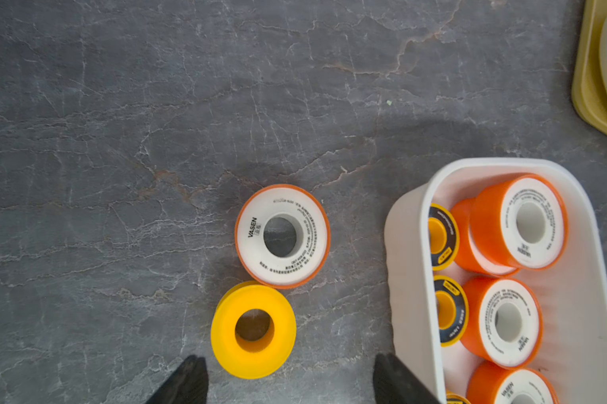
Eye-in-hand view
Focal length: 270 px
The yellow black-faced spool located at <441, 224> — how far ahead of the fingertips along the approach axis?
14.1 cm.
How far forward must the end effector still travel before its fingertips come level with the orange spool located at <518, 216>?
13.5 cm.
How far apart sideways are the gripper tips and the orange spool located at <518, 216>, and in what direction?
Right by 19.1 cm.
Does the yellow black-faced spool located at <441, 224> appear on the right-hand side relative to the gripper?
Yes.
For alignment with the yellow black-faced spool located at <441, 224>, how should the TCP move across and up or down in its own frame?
Right by 13.3 cm and down by 2.4 cm.
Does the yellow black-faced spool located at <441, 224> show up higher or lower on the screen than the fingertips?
Higher.
